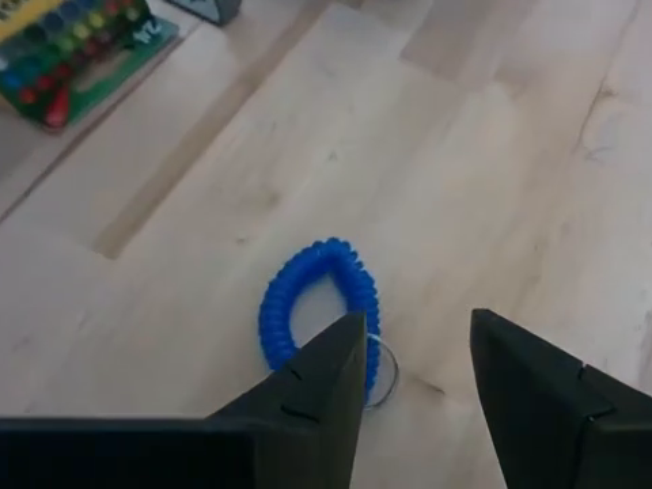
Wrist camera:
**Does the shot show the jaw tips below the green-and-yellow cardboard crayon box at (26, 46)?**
Yes.

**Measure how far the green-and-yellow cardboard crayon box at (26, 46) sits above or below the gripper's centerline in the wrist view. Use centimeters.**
The gripper's vertical error to the green-and-yellow cardboard crayon box, expressed in its own frame, is 7.0 centimeters up.

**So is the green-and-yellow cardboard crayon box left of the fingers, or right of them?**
Relative to my fingers, the green-and-yellow cardboard crayon box is on my left.

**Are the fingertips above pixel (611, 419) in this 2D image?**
Yes.

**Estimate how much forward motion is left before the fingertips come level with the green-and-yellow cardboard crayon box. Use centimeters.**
Depth-wise, along the approach, the green-and-yellow cardboard crayon box lies in front of the fingers by 7.9 centimeters.

